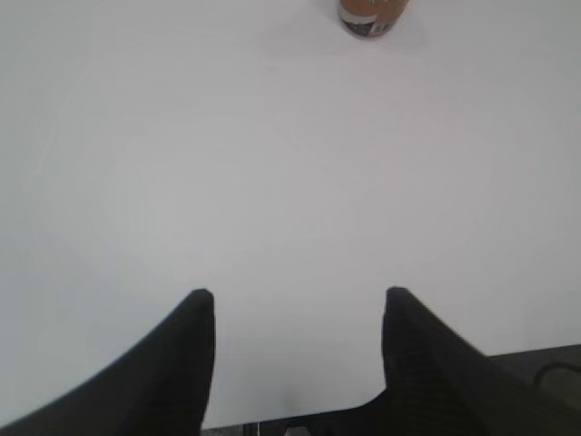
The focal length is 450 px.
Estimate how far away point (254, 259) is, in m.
0.347
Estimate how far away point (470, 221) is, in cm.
37.7
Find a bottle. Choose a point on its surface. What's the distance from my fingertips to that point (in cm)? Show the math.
Where the fingertips would meet: at (299, 321), depth ≈ 12.0 cm
Bottle: at (368, 18), depth ≈ 37.7 cm
Ahead = object depth - fingertip depth = 37.7 - 12.0 = 25.7 cm
Right of the fingertips ≈ 6.3 cm
Down from the fingertips ≈ -18.7 cm
Total distance = √(ahead² + right² + down²) = √(25.7² + 6.3² + (-18.7)²) = 32.4 cm
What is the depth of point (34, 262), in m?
0.328
